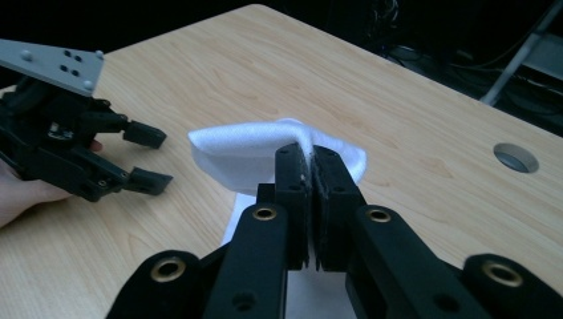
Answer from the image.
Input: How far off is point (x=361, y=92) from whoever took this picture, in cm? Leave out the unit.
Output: 42.4
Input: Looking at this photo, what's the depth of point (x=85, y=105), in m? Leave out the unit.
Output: 0.219
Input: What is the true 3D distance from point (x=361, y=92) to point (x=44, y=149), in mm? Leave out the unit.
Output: 373
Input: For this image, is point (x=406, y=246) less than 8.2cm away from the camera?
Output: Yes
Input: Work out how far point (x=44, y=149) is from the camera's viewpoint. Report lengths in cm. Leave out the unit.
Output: 21.1
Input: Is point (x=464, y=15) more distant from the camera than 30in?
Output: Yes
